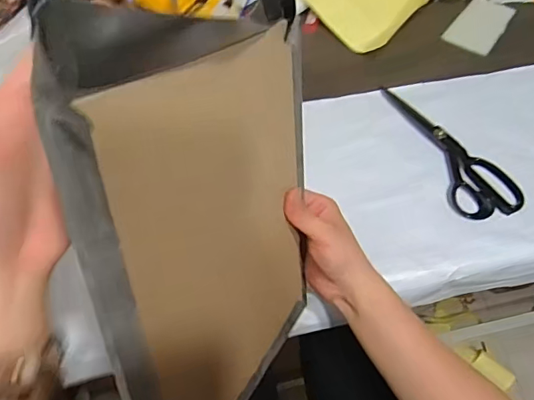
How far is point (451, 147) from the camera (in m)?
0.621
